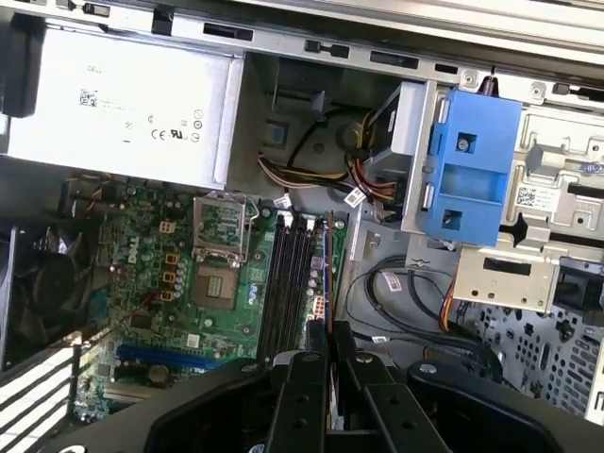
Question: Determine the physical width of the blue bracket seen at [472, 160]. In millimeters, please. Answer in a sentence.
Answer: The width across the blue bracket seen at [472, 160] works out to 46 millimeters.

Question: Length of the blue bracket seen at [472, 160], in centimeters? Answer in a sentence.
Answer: The maximum extent of the blue bracket seen at [472, 160] is roughly 8.2 centimeters.

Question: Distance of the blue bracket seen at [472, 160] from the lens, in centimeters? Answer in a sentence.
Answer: The range from the camera to the blue bracket seen at [472, 160] is 20.6 centimeters.

